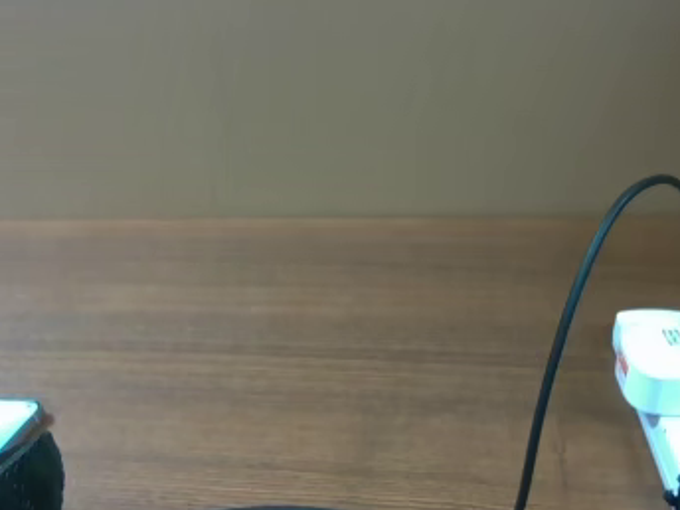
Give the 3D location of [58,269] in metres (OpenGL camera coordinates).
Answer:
(-0.249, -0.013, -0.582)

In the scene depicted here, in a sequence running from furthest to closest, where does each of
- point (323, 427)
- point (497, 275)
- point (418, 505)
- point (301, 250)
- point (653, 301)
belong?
point (301, 250) → point (497, 275) → point (653, 301) → point (323, 427) → point (418, 505)

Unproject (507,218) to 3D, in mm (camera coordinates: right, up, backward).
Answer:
(163, 36, -615)

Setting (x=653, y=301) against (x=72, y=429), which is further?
(x=653, y=301)

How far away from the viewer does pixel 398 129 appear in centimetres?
59.9

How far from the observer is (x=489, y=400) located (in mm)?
386

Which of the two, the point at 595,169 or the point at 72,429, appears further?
the point at 595,169

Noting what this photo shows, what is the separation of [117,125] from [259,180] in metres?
0.148

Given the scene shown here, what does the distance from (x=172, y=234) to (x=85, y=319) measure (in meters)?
0.152

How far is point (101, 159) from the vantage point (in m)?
0.655

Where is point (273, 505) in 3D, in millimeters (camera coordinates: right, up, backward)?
(-33, -126, -329)

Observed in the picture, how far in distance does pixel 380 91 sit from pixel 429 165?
8.5cm

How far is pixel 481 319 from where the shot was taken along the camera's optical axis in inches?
18.22

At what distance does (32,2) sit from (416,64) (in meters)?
0.353

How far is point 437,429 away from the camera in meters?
0.367

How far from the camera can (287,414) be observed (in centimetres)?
38.9

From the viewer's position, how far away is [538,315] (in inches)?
18.21

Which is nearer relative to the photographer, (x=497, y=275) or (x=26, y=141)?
(x=497, y=275)

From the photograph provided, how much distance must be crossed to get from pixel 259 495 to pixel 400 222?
0.342m

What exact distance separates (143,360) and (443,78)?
1.141 feet

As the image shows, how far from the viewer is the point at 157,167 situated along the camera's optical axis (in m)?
0.651

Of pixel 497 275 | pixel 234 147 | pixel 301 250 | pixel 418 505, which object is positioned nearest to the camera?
pixel 418 505

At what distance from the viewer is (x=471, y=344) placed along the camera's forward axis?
436 millimetres
